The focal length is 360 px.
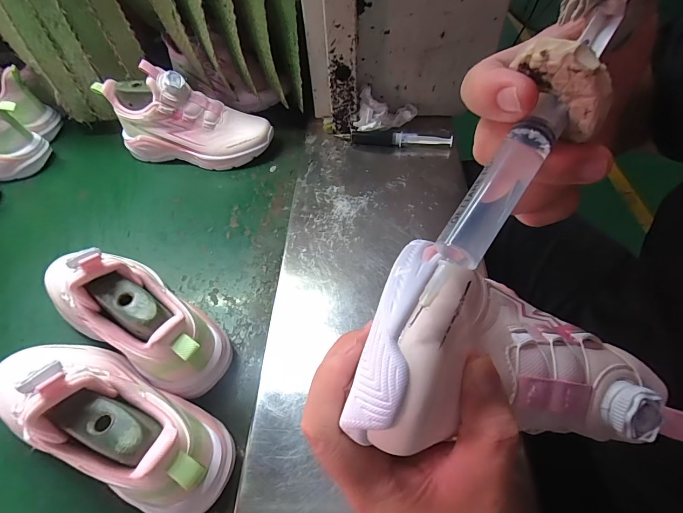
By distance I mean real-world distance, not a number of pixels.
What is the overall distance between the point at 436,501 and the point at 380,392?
6.6 cm

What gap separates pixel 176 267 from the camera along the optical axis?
0.48m

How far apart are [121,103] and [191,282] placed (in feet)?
1.03

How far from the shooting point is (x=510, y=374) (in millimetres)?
171

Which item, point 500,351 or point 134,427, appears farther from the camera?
point 134,427

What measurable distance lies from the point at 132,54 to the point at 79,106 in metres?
0.14

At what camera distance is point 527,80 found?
0.404 ft

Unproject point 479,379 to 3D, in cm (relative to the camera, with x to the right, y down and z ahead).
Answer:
(5.6, 5.0, 14.6)

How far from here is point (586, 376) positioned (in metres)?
0.19

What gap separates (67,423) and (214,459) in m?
0.11

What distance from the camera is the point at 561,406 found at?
0.18 metres

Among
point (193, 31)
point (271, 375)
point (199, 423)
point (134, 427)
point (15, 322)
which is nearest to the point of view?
point (134, 427)

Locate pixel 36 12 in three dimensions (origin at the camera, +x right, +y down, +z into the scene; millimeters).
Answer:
(-432, -345, 510)

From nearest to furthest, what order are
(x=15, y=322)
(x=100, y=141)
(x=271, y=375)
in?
(x=271, y=375)
(x=15, y=322)
(x=100, y=141)

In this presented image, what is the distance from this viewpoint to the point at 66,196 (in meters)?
0.58

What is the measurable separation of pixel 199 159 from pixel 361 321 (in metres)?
0.39

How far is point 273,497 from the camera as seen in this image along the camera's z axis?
0.29 m

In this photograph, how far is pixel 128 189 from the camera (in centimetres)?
57.3

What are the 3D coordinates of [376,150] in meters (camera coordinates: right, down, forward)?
(0.054, -0.165, 0.562)

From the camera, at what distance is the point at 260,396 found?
1.113 feet

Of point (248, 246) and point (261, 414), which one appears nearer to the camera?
point (261, 414)

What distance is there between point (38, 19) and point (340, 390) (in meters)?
0.69

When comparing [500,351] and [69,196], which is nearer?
[500,351]
